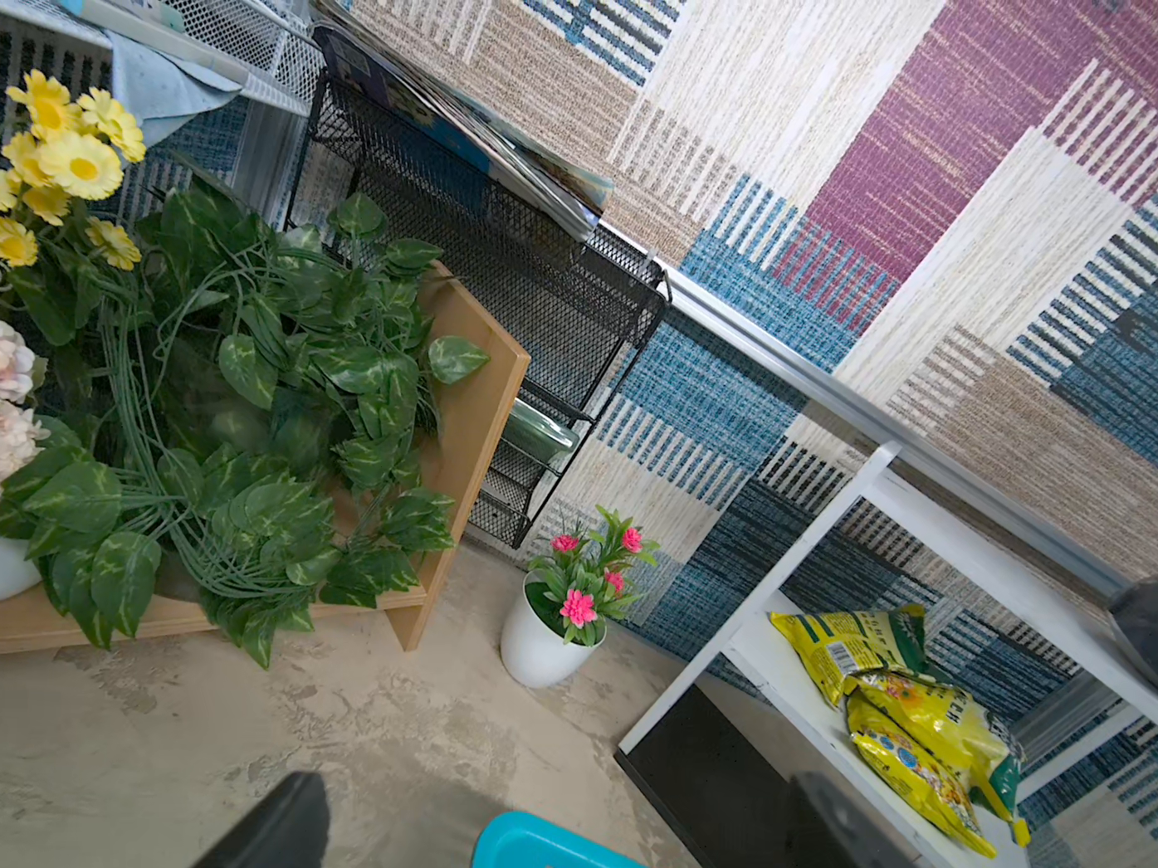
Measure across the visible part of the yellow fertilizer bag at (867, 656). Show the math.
Physical span ≈ 11.7 cm
Edge pixels: (800, 660), (923, 653)
Apparent span = sqrt((923 - 800)^2 + (660 - 653)^2) = 123 px
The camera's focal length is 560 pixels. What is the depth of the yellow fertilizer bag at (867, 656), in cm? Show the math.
Distance from the camera = focal length * physical span / apparent span = 560 * 11.7 / 123 = 53.3 cm
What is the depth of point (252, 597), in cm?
36.7
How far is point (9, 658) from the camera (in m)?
0.362
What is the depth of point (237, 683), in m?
0.428
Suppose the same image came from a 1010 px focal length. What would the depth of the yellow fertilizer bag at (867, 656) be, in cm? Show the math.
Distance from the camera = focal length * physical span / apparent span = 1010 * 11.7 / 123 = 96.1 cm
